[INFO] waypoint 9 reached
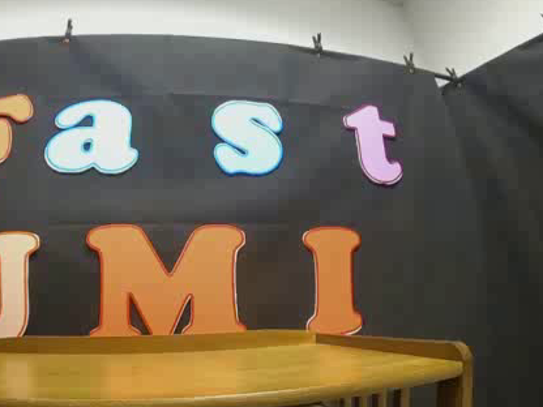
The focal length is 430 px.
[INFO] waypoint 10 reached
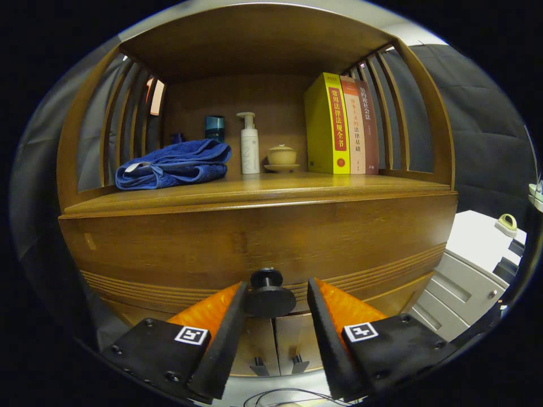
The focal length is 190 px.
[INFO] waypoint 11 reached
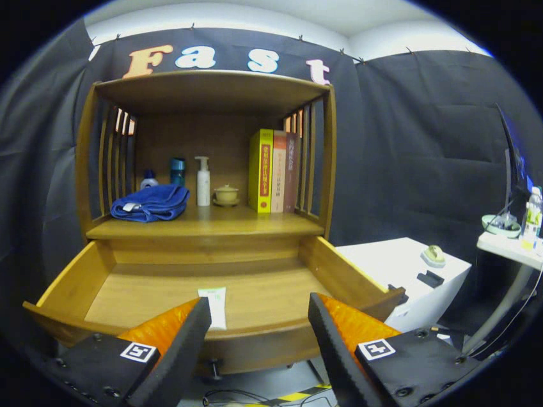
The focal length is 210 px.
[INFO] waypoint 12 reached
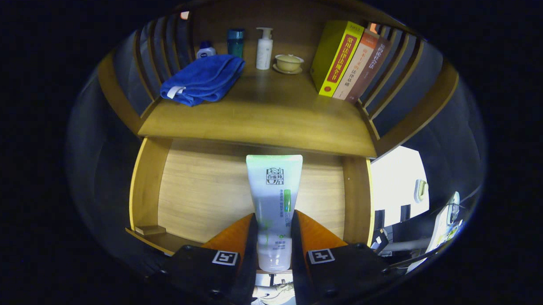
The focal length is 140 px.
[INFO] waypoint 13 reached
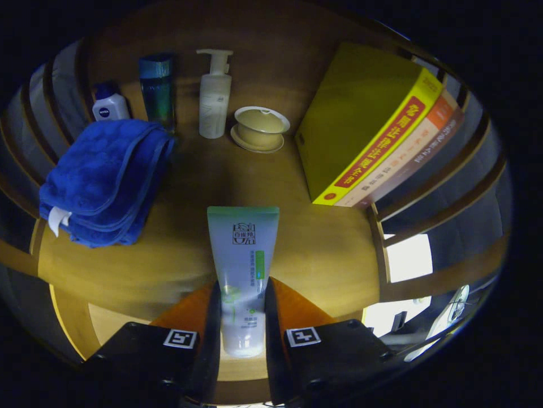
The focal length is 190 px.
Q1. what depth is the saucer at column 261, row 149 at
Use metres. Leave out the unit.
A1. 0.288

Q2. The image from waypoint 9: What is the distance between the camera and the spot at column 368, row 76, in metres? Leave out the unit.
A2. 1.399

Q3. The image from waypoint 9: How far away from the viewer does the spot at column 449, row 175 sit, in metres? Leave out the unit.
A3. 1.364

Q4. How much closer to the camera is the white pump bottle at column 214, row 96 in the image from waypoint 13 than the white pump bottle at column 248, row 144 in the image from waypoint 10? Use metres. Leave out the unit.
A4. 0.278

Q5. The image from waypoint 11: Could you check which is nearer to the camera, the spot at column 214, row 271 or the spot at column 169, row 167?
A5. spot at column 214, row 271

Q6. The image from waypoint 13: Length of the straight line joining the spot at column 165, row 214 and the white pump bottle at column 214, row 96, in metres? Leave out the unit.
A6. 0.200

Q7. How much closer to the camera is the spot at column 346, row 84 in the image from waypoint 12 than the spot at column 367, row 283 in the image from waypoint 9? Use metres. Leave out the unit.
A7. 0.792

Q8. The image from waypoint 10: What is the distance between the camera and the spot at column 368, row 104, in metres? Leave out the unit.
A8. 0.359

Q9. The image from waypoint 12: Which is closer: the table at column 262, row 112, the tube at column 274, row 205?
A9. tube

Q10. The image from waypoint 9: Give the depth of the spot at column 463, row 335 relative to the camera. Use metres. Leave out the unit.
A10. 1.169

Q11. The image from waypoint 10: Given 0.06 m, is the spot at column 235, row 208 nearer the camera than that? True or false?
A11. False.

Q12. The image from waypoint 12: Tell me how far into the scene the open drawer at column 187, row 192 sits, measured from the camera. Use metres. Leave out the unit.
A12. 0.330

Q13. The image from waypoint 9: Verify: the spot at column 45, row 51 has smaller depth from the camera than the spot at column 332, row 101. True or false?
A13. True.

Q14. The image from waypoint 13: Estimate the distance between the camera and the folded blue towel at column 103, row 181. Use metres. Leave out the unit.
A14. 0.122

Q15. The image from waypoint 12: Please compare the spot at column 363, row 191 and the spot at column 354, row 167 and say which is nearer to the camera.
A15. spot at column 363, row 191

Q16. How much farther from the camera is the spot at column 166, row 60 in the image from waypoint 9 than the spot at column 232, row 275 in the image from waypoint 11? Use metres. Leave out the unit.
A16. 0.667

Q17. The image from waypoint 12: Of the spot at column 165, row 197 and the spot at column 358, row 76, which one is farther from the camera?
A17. spot at column 165, row 197

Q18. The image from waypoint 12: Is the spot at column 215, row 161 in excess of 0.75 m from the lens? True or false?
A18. False.

